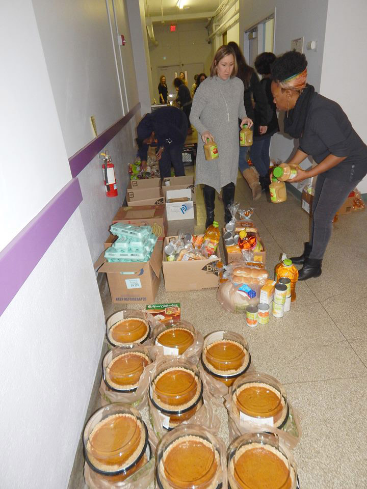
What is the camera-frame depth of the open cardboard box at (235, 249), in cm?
230.3
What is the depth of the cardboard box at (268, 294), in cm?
199.9
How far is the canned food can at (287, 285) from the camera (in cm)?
197.2
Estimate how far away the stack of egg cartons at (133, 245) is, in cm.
218.6
